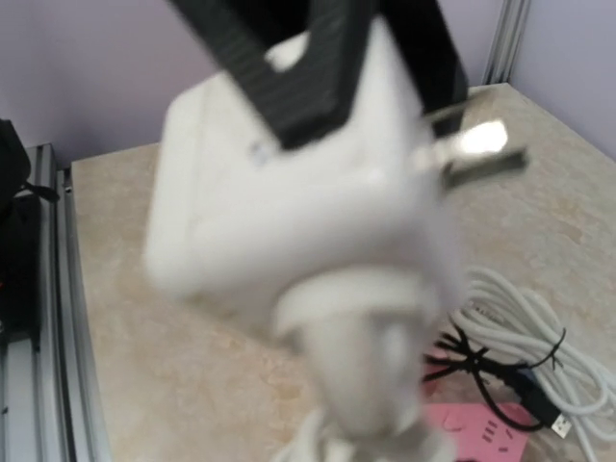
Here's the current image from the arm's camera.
**Question:** For pixel (500,65) and pixel (314,203), which is farther from the camera? Answer in a sentence.
**Answer:** Looking at pixel (500,65) and pixel (314,203), the one further back is pixel (500,65).

**Question:** For pixel (498,406) and pixel (478,50), which is farther from the camera? Answer in a sentence.
**Answer:** Looking at pixel (498,406) and pixel (478,50), the one further back is pixel (478,50).

**Question:** For pixel (409,38) and pixel (166,373), which is farther from the camera? Answer in a sentence.
**Answer:** Looking at pixel (409,38) and pixel (166,373), the one further back is pixel (166,373).

**Question:** Find the distance between pixel (171,331) and the camera. Answer in a sentence.
**Answer:** The distance between the lens and pixel (171,331) is 40.7 cm.

**Question:** How much is the distance from pixel (314,203) to pixel (409,38)? Answer in a sentence.
**Answer:** The distance of pixel (314,203) from pixel (409,38) is about 10.4 cm.

**Question:** If you measured straight from pixel (498,406) to pixel (166,373) with a ruler, what would you get? Answer in a sentence.
**Answer:** From pixel (498,406) to pixel (166,373) it is 25.3 cm.

**Question:** How far do you reckon pixel (478,50) is from pixel (171,331)? Answer in a sentence.
**Answer:** As the crow flies, pixel (478,50) to pixel (171,331) is 68.2 cm.

